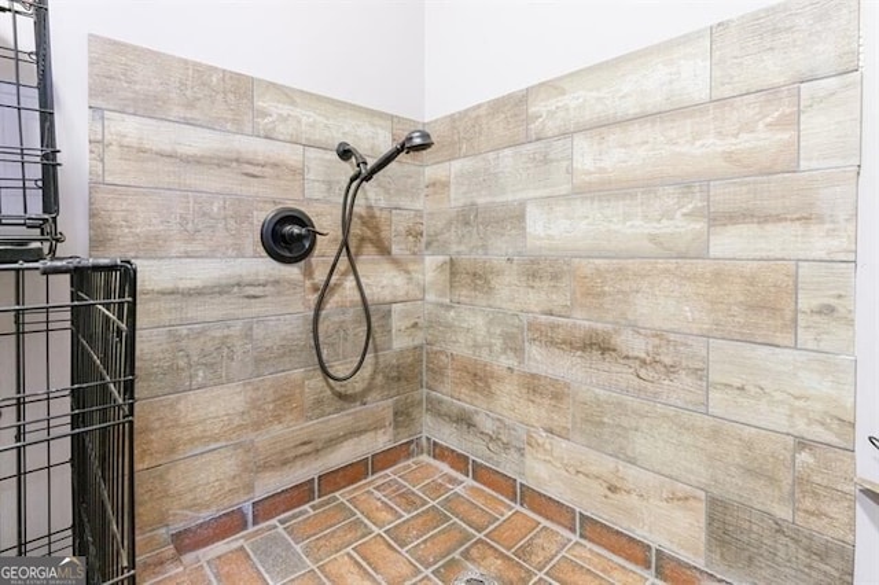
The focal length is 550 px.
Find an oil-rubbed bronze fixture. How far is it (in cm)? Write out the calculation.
Pixel: (289, 235)
Edges: (263, 227), (316, 242)
Size in the image = √((316 − 263)² + (242 − 227)²) = 55 px
Physical size ≈ 17.3 cm
Depth = focal length × physical size / size in the image = 550 × 17.3 / 55 = 173.0 cm
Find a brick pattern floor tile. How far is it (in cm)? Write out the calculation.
Pixel: (335, 540)
Edges: (305, 555), (367, 525)
Size in the image = √((367 − 305)² + (555 − 525)²) = 69 px
Physical size ≈ 20.5 cm
Depth = focal length × physical size / size in the image = 550 × 20.5 / 69 = 163.4 cm
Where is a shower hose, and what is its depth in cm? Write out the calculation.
Pixel: (356, 273)
Edges: (337, 381), (353, 175)
Size in the image = √((353 − 337)² + (381 − 175)²) = 207 px
Physical size ≈ 70.0 cm
Depth = focal length × physical size / size in the image = 550 × 70.0 / 207 = 186.0 cm
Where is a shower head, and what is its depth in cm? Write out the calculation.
Pixel: (397, 150)
Edges: (363, 176), (427, 133)
Size in the image = √((427 − 363)² + (176 − 133)²) = 77 px
Physical size ≈ 23.1 cm
Depth = focal length × physical size / size in the image = 550 × 23.1 / 77 = 165.0 cm
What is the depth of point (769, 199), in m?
1.277
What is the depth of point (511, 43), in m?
1.776
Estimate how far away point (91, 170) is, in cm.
140.8
